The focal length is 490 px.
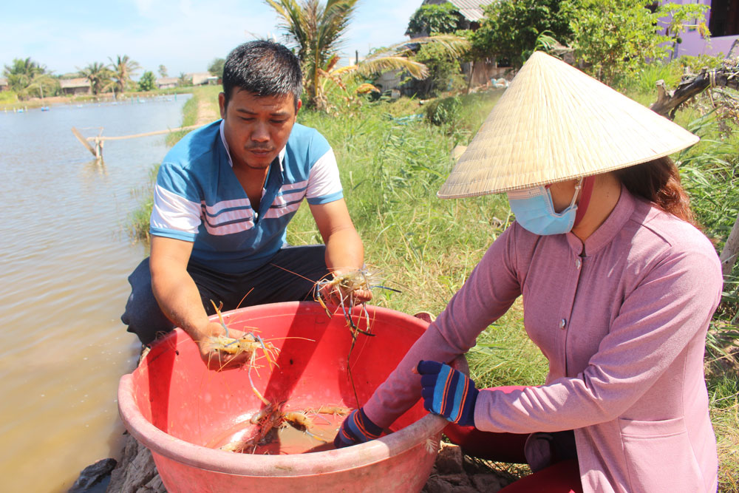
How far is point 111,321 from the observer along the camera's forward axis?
4.06 meters

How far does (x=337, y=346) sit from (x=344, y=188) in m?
2.66

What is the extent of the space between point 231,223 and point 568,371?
1.57 metres

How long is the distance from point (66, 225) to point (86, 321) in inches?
137

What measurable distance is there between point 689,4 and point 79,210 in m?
9.02

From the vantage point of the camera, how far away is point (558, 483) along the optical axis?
4.41 ft

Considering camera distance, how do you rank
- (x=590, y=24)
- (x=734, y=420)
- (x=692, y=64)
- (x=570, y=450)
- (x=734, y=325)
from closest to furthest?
(x=570, y=450) < (x=734, y=420) < (x=734, y=325) < (x=692, y=64) < (x=590, y=24)

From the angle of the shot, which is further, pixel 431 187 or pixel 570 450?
pixel 431 187

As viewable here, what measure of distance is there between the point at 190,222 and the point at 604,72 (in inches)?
294

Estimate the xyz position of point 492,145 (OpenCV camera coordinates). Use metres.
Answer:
(0.31, -0.26, 1.27)

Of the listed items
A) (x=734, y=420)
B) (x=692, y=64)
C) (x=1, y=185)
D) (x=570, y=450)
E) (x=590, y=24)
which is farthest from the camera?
(x=1, y=185)

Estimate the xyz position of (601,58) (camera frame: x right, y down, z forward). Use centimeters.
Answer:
(344, -278, 732)

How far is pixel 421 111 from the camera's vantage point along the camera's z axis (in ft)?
35.8

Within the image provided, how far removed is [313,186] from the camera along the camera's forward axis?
2.40 m

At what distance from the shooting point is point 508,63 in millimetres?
15555

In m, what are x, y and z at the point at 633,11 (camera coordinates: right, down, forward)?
(3.69, -3.28, 6.92)

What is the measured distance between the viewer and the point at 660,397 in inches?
48.1

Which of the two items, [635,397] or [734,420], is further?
[734,420]

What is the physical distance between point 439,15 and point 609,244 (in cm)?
2364

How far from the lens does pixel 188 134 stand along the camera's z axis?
227 centimetres

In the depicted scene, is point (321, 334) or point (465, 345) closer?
point (465, 345)

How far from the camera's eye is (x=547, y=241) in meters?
1.41

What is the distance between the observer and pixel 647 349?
1126 millimetres
